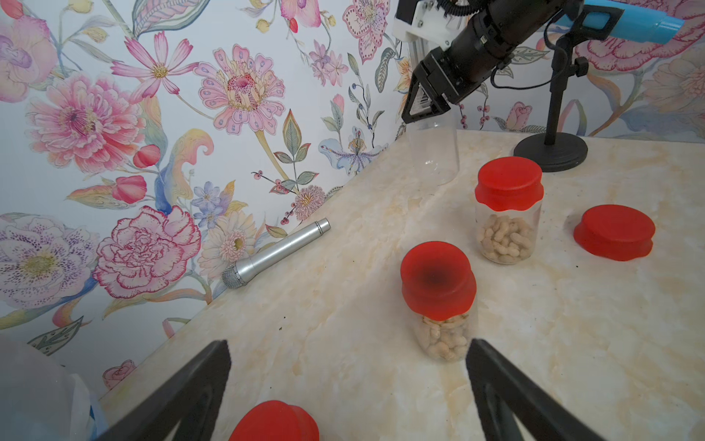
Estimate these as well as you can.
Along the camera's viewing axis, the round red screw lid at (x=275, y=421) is 19.3 cm out.
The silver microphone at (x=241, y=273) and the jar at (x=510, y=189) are 46.3 cm apart.
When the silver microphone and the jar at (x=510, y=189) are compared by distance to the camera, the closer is the jar.
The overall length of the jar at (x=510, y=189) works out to 13.6 cm.
